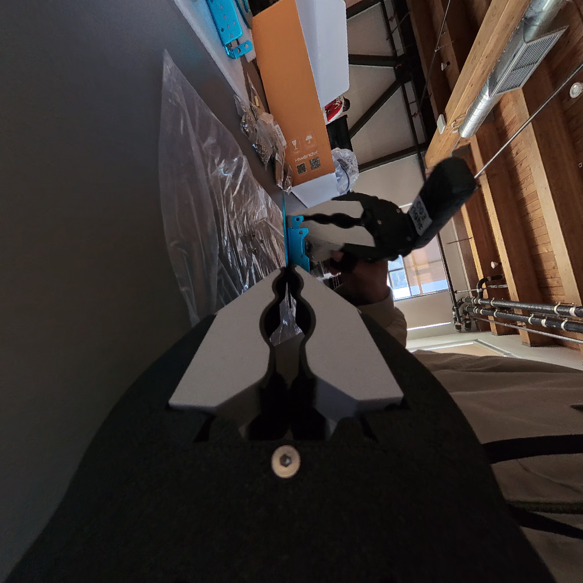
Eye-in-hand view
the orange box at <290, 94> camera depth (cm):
41.2
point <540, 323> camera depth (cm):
319.5
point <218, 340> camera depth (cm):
8.3
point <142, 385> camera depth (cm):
6.9
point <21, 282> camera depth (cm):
7.1
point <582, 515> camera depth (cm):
16.6
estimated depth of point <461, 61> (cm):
418.0
